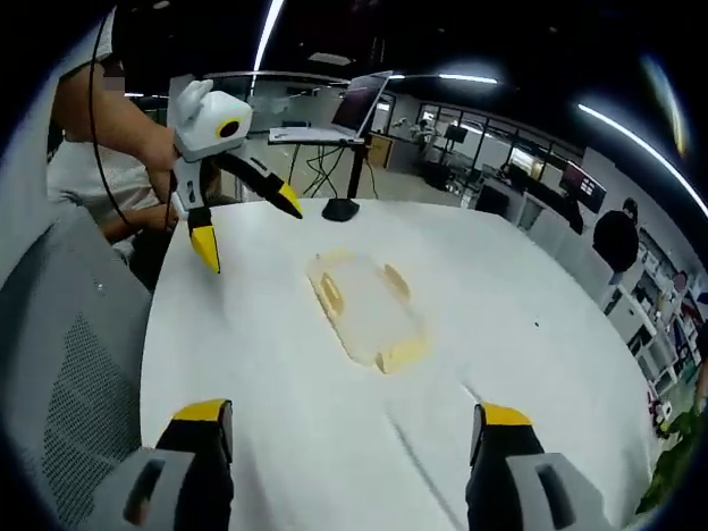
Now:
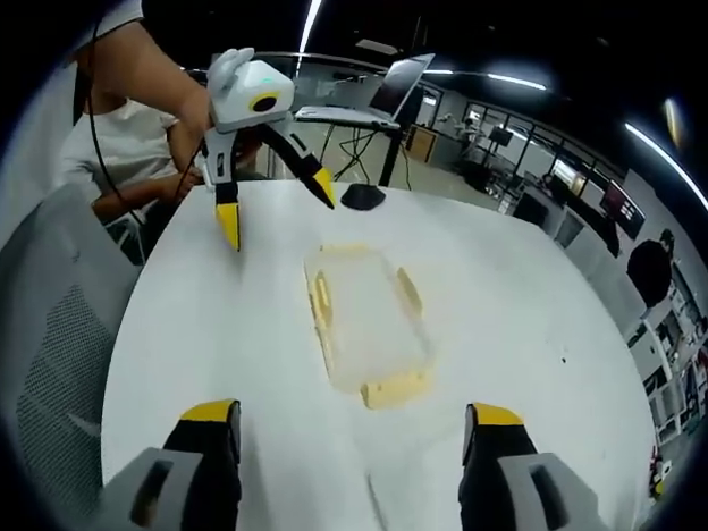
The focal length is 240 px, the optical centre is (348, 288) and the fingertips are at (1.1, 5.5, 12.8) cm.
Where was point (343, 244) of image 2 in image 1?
[333, 251]
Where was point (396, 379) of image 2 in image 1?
[402, 348]
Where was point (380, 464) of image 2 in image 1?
[402, 414]
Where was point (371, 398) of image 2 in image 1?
[386, 364]
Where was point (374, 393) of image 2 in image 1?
[387, 360]
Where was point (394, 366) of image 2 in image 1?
[396, 339]
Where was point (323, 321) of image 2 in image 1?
[335, 311]
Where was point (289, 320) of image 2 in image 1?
[305, 315]
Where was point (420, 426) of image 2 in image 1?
[427, 381]
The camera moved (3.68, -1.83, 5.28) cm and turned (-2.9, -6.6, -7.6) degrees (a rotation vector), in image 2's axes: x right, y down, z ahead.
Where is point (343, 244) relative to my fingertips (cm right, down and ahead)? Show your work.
Match in image 1: (333, 251)
Lens distortion: small
Corrected for the turn = (333, 251) rotated by (2.9, 6.6, 7.6) degrees = (366, 239)
Disparity in x = 366 − 343 = 23 px
Pixels from centre = 366 − 348 = 18 px
Depth = (focal length × move right − pixels from centre × move ahead) / disparity = (240 × 3.68 − 18 × 5.28) / 23 = (883.2 − 95.04) / 23 = 788.16 / 23 = 34.3 cm
Right of the camera = (x − centre x) × depth / focal length = (343 − 348) × 34.3 / 240 = -0.7 cm
Down from the camera = (y − centre y) × depth / focal length = (244 − 288) × 34.3 / 240 = -6.3 cm
Offset = (right, down, depth) − fingertips = (-0.7, -6.3, 34.3) − (1.1, 5.5, 12.8) = (-1.8, -11.8, 21.5) cm
If I closed now, would that point be between the fingertips? no
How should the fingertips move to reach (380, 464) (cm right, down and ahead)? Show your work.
Match in image 1: (402, 414)
Lens distortion: too large to triangulate
Depth by eye ≈ 14.8 cm
Right of the camera ≈ 2.5 cm
Down from the camera ≈ 13.7 cm
Offset = (right, down, depth) − fingertips = (2.5, 13.7, 14.8) − (1.1, 5.5, 12.8) = (1.4, 8.2, 2.0) cm
If I closed now, would that point be between the fingertips? no
